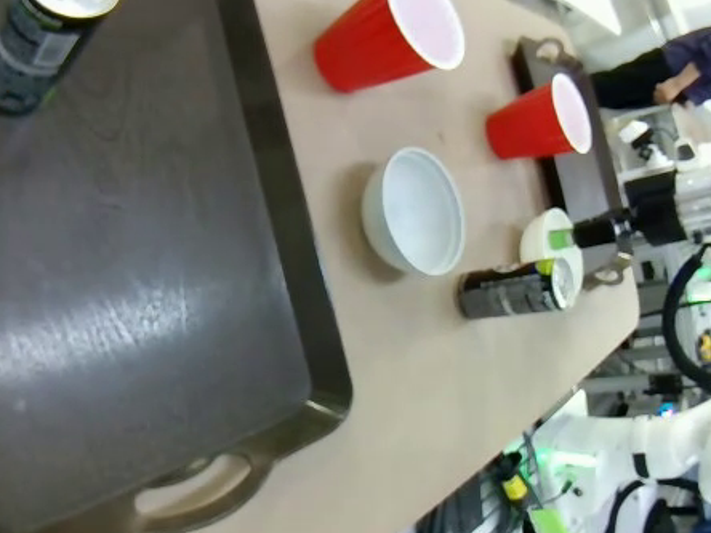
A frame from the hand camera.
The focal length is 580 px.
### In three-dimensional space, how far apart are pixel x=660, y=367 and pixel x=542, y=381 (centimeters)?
239.6cm.

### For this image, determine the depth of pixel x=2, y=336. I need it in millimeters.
276mm.

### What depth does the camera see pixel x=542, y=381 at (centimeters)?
70.9cm.

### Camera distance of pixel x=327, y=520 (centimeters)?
42.4cm.

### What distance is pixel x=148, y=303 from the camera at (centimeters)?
34.7cm.

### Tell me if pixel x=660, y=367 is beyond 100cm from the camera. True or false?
True.

